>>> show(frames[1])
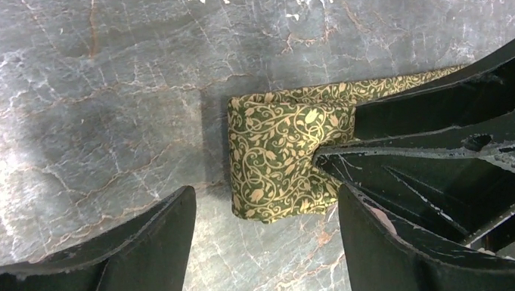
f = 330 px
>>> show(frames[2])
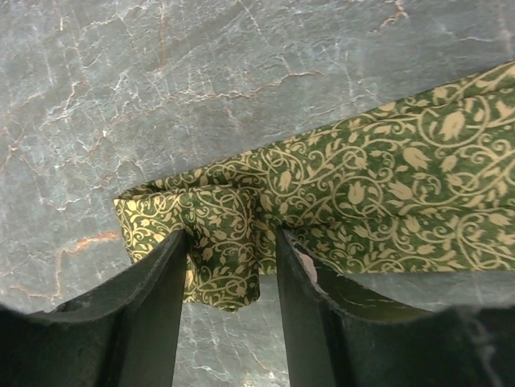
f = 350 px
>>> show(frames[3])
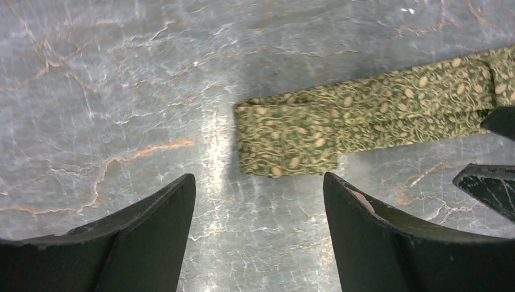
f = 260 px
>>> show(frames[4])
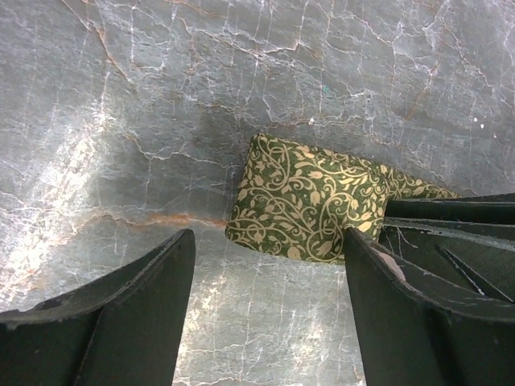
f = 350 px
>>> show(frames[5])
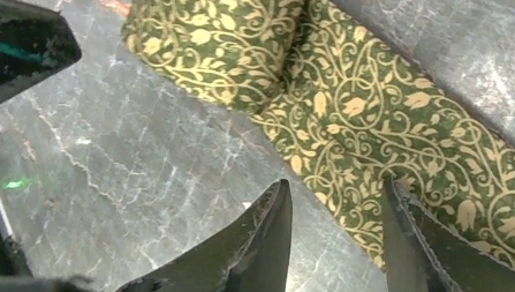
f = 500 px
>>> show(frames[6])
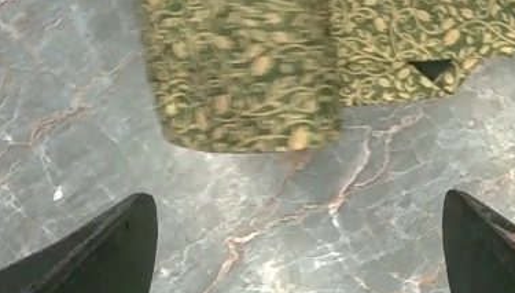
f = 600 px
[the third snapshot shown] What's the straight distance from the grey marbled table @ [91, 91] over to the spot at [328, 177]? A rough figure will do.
20 cm

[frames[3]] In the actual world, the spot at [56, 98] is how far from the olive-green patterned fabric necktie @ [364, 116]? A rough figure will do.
26 cm

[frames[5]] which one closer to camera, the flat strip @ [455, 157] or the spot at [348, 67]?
the flat strip @ [455, 157]

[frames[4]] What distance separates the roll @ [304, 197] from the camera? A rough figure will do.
15 cm

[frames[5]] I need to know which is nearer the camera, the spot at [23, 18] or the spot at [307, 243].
the spot at [23, 18]

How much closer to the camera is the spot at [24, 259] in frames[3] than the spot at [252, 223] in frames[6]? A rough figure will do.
22 cm

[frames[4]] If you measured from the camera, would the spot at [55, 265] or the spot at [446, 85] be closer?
the spot at [55, 265]

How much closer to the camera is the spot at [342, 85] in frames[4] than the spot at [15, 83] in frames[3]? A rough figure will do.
4 cm

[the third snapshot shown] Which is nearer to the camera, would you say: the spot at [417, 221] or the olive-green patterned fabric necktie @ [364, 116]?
the spot at [417, 221]

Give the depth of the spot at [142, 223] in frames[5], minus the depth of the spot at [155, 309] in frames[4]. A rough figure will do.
14 cm

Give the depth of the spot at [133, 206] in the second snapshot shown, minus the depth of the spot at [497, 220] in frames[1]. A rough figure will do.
3 cm

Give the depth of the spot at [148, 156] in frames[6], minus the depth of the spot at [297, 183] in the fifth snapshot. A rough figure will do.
8 cm

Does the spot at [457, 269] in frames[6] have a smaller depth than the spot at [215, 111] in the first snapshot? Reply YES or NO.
YES

